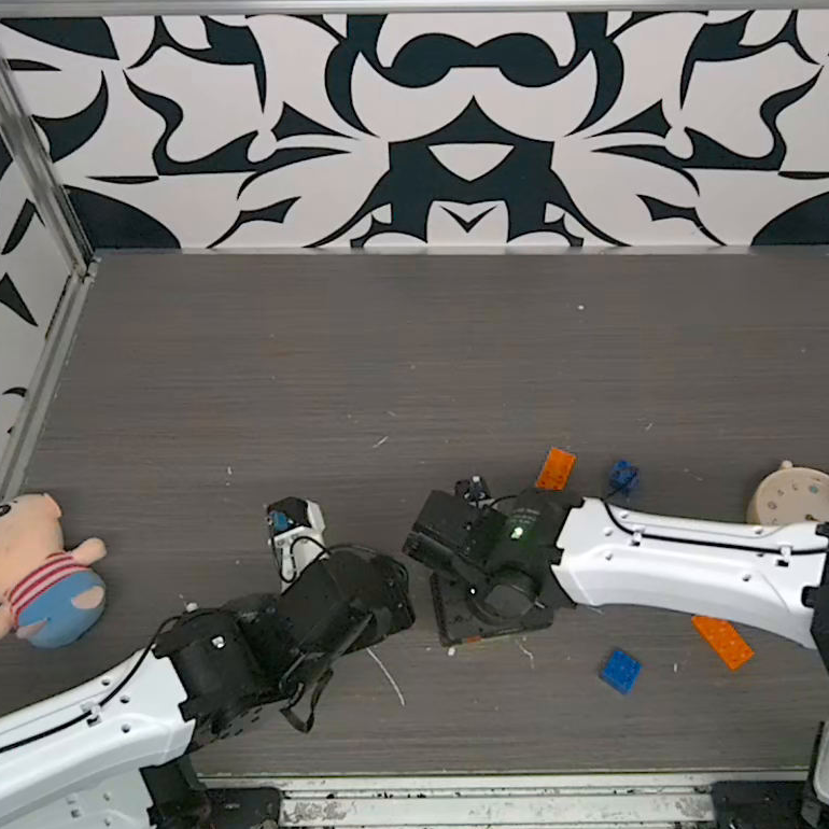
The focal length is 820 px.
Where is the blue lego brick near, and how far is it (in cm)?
(622, 672), 82.9 cm
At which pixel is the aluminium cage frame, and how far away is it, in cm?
(450, 828), 76.7 cm
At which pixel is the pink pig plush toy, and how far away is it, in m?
(50, 590), 0.823 m
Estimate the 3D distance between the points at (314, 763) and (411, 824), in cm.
10.7
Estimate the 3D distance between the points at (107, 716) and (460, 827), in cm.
40.8
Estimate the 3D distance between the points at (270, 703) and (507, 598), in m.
0.185
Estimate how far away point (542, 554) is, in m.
0.584
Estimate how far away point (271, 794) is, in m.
0.766
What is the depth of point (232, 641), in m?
0.588
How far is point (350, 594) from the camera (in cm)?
60.1
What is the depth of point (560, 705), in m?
0.828
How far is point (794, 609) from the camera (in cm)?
47.2
